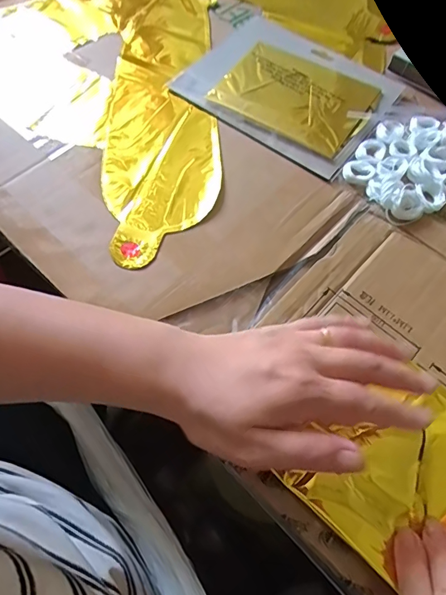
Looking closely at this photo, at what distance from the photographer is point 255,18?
540 millimetres

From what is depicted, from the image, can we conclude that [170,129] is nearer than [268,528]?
Yes

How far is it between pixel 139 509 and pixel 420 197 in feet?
1.38

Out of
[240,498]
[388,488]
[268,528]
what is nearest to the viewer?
[388,488]

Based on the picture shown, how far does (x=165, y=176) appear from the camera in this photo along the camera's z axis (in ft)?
1.32

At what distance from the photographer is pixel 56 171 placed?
0.40 meters

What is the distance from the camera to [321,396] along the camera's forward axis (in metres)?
0.23

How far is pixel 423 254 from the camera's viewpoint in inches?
14.77

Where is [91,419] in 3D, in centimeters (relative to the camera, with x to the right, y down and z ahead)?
(-14.4, 13.3, 47.9)

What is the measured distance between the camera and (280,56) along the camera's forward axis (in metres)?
0.49

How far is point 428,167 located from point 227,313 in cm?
24.1

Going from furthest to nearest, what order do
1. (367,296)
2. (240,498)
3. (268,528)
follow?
(268,528) > (240,498) > (367,296)

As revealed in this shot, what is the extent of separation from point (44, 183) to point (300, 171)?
0.23 m

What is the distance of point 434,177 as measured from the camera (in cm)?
40.3

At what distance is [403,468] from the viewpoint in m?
0.29

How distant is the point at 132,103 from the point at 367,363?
0.36m

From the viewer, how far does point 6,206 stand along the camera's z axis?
38.1cm

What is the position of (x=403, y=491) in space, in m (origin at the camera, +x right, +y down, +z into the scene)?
(0.119, 0.127, 0.287)

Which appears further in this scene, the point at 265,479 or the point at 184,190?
the point at 184,190

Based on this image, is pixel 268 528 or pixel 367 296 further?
pixel 268 528

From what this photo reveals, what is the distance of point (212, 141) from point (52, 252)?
184mm

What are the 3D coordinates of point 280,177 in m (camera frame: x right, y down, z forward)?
(0.053, -0.112, 0.407)

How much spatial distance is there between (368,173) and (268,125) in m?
0.11
